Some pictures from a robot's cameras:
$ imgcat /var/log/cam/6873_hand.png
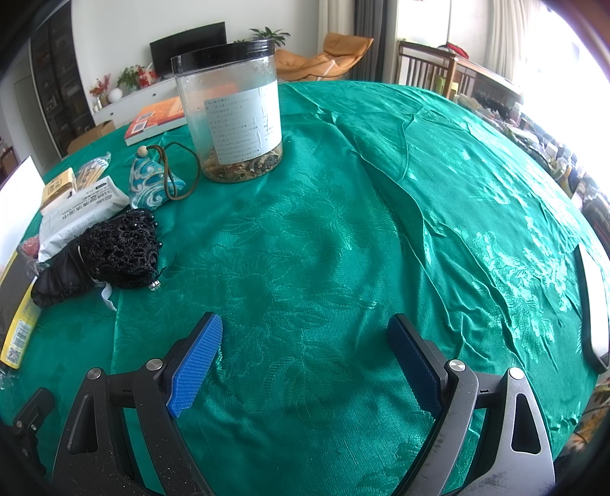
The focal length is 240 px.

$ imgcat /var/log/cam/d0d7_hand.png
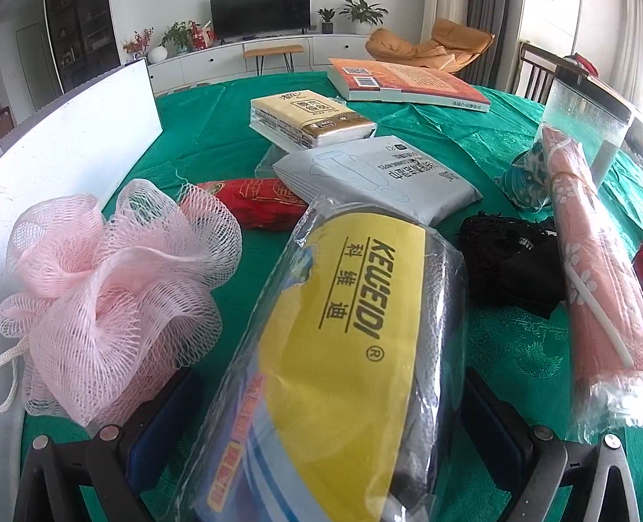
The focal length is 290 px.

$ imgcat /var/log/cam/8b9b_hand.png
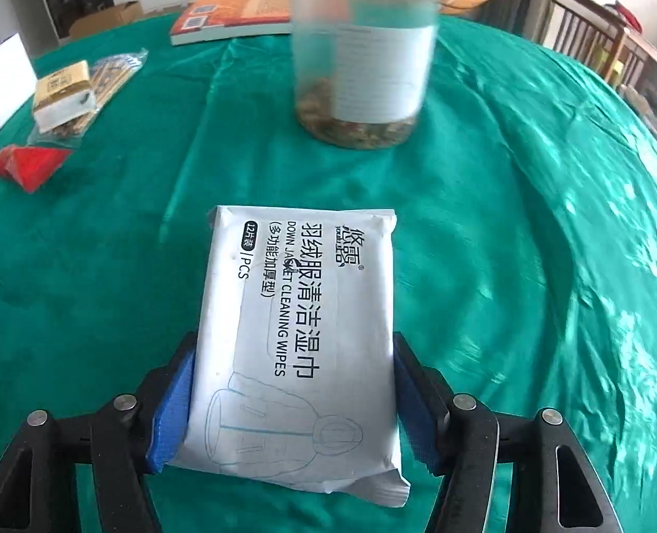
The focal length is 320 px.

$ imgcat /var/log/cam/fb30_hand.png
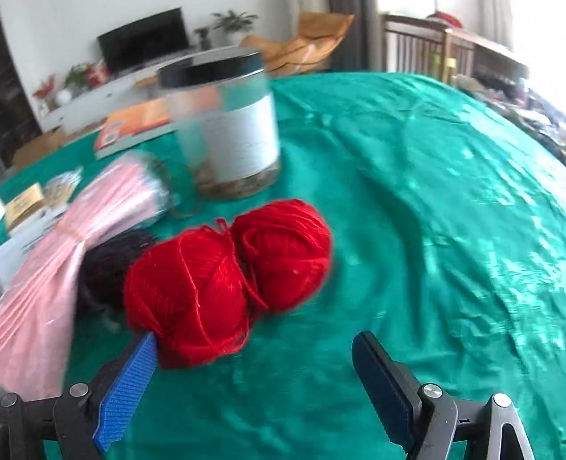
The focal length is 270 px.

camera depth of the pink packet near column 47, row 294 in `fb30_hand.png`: 12 centimetres
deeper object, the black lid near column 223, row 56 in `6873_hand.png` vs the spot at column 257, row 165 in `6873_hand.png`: the spot at column 257, row 165 in `6873_hand.png`
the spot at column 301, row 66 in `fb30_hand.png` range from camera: 165 centimetres
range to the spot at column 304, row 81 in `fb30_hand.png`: 50 centimetres
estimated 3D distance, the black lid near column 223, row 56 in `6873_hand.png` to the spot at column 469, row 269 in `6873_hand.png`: 22 centimetres
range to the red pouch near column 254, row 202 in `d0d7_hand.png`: 15 centimetres
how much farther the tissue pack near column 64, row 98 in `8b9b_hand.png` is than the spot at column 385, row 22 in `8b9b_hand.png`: 3 centimetres
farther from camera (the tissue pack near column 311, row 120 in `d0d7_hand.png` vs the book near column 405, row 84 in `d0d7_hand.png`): the book
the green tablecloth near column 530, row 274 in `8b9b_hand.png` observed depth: 15 centimetres
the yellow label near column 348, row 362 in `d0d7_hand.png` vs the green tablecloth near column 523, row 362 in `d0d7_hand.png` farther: the green tablecloth
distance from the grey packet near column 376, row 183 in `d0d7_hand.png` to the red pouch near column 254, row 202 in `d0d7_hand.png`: 6 centimetres
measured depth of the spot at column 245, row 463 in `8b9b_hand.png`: 8 centimetres
